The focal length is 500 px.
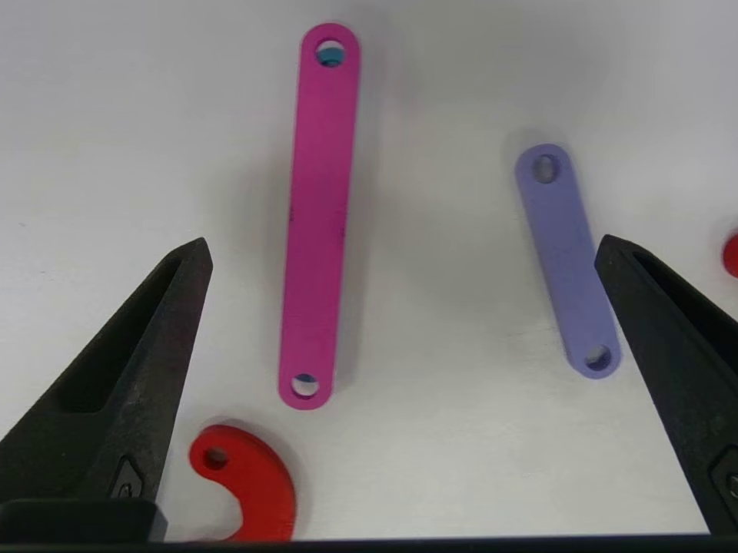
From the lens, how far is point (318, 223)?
16.5 centimetres

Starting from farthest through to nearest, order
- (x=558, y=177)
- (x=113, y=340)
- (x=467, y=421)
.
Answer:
(x=467, y=421)
(x=558, y=177)
(x=113, y=340)

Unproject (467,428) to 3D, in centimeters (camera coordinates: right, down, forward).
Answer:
(3.8, 5.9, 19.2)

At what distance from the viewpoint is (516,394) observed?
0.190 meters

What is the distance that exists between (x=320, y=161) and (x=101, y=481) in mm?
117

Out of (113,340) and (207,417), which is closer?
(113,340)

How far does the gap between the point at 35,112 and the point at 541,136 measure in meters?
0.181

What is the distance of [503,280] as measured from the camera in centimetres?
18.4

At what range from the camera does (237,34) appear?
0.172 metres

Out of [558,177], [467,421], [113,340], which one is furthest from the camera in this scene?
[467,421]

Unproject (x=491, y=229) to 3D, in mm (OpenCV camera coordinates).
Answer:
(45, -17, 181)

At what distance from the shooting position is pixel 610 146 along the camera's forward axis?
6.97 inches

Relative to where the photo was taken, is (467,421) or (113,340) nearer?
(113,340)

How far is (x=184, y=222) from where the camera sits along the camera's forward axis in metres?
0.180

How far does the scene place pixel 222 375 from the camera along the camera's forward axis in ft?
0.615

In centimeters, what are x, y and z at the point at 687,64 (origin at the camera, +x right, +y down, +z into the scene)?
(11.3, -7.5, 17.4)

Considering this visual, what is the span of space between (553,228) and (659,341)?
0.083 m

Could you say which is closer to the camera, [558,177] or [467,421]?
[558,177]

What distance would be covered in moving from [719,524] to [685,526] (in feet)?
0.486

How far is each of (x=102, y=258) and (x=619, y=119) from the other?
0.637 ft

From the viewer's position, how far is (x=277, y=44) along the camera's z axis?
0.565ft

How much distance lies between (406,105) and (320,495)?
15.1cm

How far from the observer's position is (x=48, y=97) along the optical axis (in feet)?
0.572
